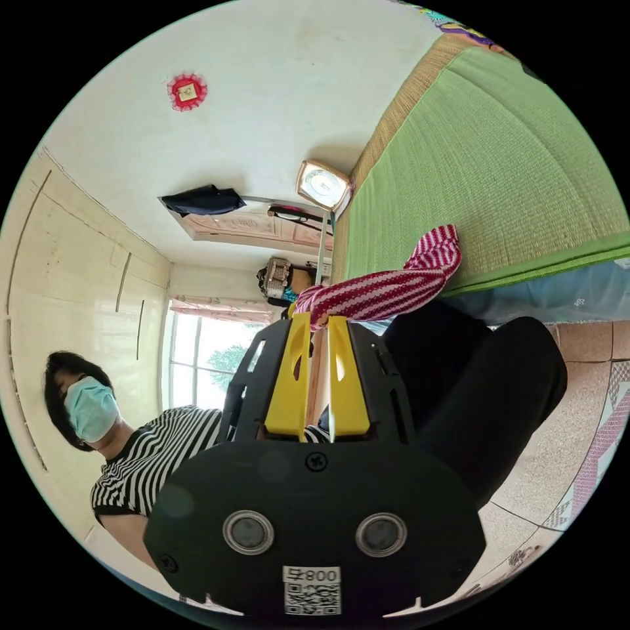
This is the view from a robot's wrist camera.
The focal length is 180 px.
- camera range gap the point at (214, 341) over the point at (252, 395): 8 feet
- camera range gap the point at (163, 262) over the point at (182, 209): 3 feet
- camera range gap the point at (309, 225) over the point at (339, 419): 4 feet
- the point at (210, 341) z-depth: 8 feet
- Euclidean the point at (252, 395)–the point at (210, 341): 10 feet
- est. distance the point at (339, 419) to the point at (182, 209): 5 feet
